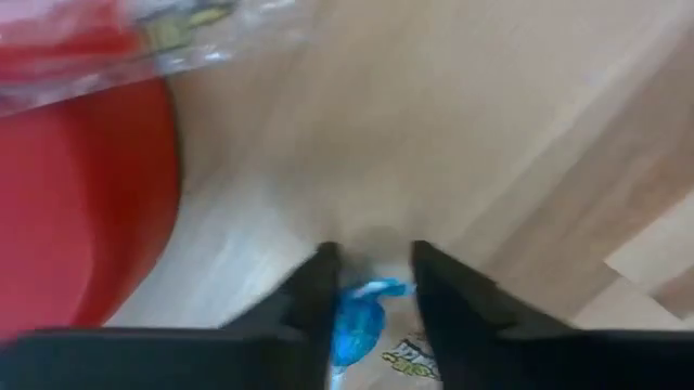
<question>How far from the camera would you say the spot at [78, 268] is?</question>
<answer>That's 0.070 m.</answer>
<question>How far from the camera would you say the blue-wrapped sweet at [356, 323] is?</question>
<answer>That's 0.102 m.</answer>
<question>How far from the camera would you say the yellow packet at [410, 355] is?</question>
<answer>That's 0.122 m.</answer>
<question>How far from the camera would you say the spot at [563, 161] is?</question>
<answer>That's 0.087 m.</answer>
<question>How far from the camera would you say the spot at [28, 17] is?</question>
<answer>That's 0.067 m.</answer>
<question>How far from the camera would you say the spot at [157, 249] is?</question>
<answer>That's 0.094 m.</answer>
